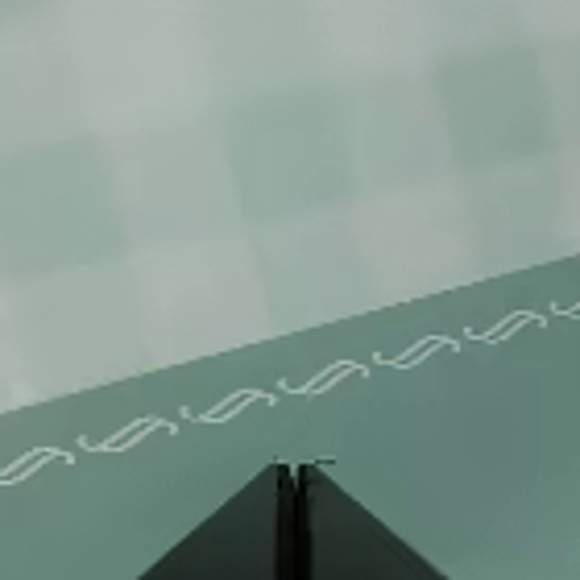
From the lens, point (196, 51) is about 0.33 m away.
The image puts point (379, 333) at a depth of 0.35 m.
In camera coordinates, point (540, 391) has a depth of 0.37 m.
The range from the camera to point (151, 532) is 0.34 m.
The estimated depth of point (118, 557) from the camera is 0.33 m.
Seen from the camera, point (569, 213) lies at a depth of 0.37 m.
